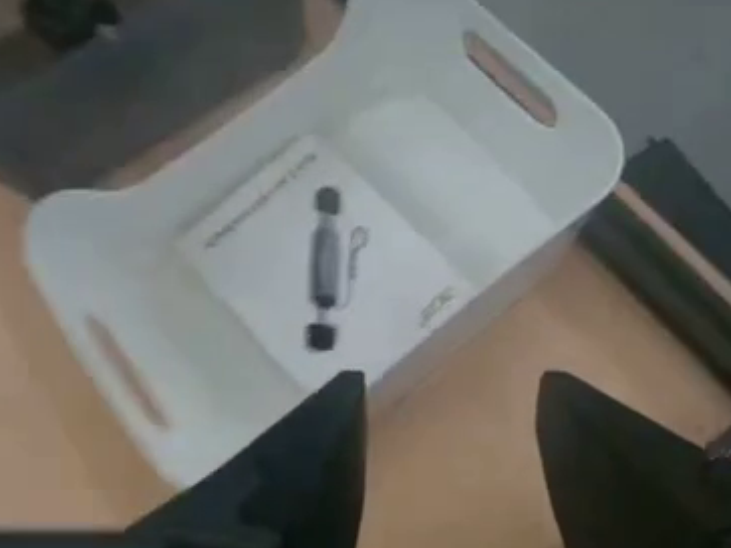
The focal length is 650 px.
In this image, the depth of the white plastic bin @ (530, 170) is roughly 294 mm.
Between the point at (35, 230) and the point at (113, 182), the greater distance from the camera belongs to the point at (113, 182).
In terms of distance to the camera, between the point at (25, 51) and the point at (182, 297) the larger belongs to the point at (25, 51).
